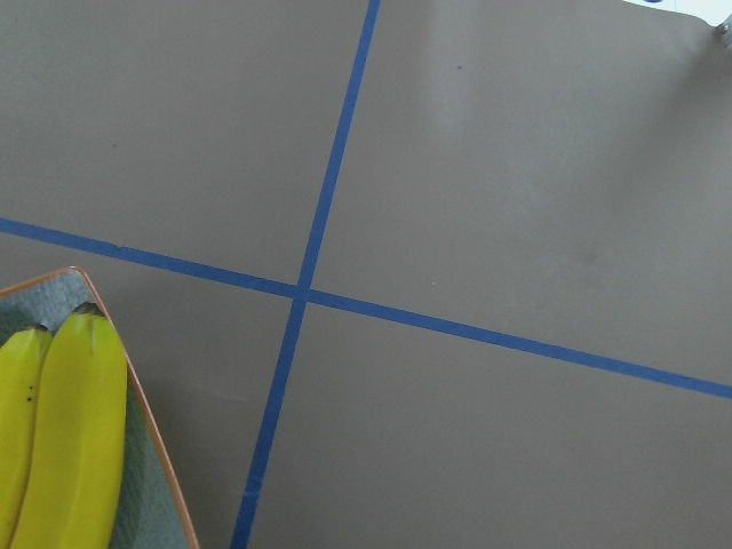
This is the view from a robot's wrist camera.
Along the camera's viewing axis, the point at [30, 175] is 39 cm out.
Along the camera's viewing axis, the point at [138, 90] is 43 cm out.
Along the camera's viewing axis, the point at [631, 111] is 51 cm out.
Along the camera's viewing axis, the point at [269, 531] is 34 cm out.
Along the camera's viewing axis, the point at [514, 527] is 36 cm out.
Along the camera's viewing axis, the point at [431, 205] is 44 cm out.
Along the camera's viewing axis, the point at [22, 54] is 42 cm out.
